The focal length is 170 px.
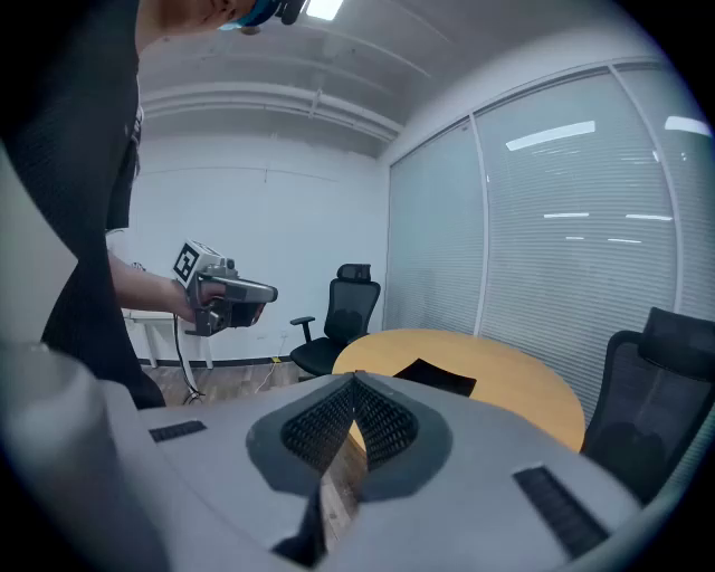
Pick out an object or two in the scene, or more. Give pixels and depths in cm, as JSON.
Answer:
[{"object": "bag", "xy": [437, 378], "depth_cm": 53.2}]

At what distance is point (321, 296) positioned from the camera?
182.0cm

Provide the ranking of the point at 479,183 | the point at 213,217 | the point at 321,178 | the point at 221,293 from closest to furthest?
the point at 221,293 < the point at 479,183 < the point at 213,217 < the point at 321,178

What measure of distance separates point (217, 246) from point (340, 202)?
1.374 m

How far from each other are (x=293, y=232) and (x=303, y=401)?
1804 millimetres

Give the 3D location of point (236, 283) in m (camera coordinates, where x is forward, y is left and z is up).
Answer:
(0.224, 0.184, 0.007)

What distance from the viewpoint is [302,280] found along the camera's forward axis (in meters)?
1.726

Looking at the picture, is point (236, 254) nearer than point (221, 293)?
No

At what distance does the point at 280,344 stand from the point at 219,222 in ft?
4.712

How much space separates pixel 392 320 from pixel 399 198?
1342mm

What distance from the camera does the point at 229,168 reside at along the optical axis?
1.289m

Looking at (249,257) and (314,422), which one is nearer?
(314,422)

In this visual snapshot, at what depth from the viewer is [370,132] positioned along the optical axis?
60.09 inches

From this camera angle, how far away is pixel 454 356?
0.701 meters

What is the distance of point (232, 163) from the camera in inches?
50.97

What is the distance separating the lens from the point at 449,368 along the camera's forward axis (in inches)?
23.89

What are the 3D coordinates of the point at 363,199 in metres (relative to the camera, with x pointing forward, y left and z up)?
(1.860, -0.071, 1.046)

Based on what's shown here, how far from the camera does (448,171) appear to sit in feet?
3.626
